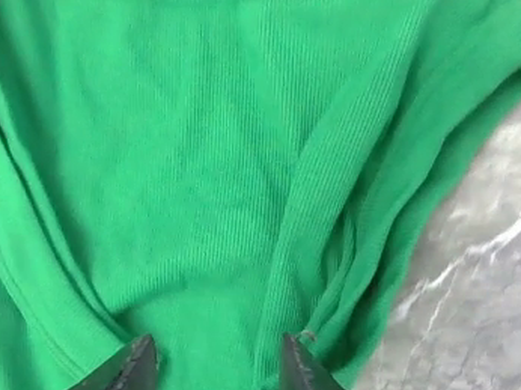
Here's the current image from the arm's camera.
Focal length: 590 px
Robot self-check: advance 5.8 centimetres in gripper direction; still short of the green cloth at pixel <222, 131>?
Yes
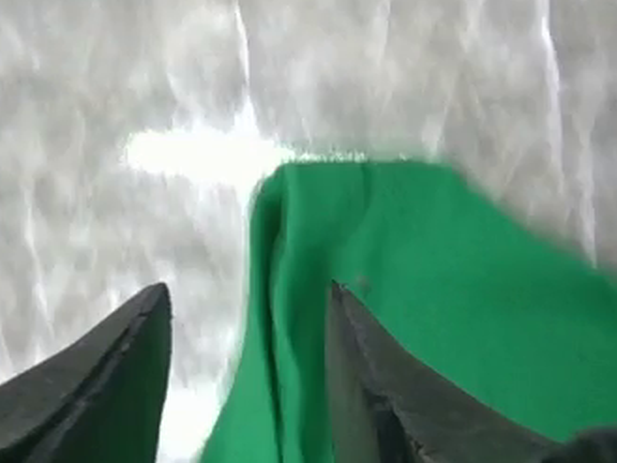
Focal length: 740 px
Robot self-check: advance 8 centimetres in gripper direction; still short of the green fabric at pixel <546, 338>?
No
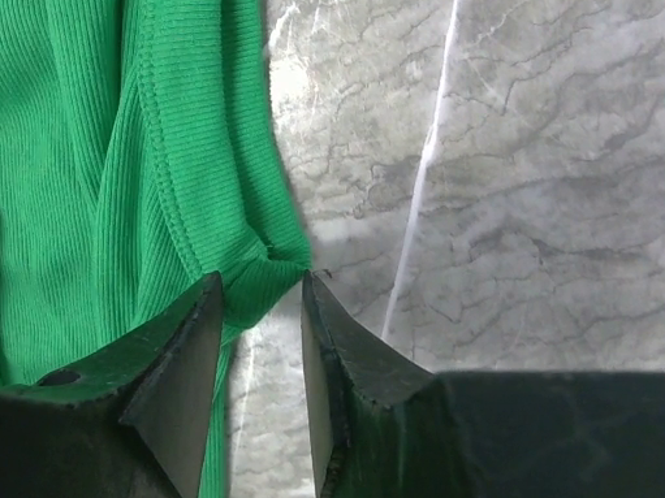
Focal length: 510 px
Robot self-check: advance 10 centimetres in gripper direction; still short of the green cloth at pixel <64, 155>?
No
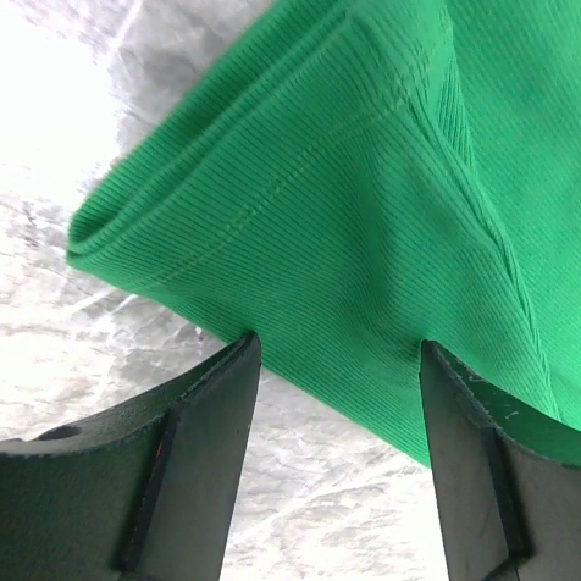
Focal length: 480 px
Robot self-check: advance 2 centimetres in gripper direction; still short of the green fabric at pixel <503, 178>?
Yes
